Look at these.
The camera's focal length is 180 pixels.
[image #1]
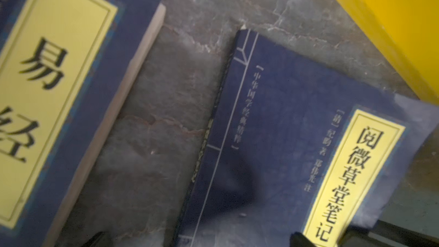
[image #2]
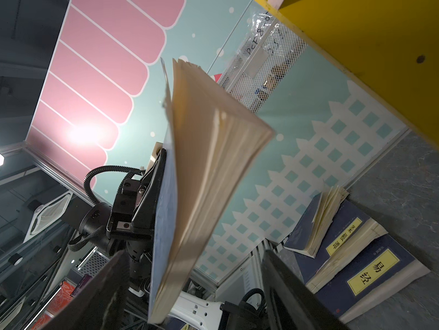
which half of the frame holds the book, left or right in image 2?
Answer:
right
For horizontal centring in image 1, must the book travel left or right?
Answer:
right
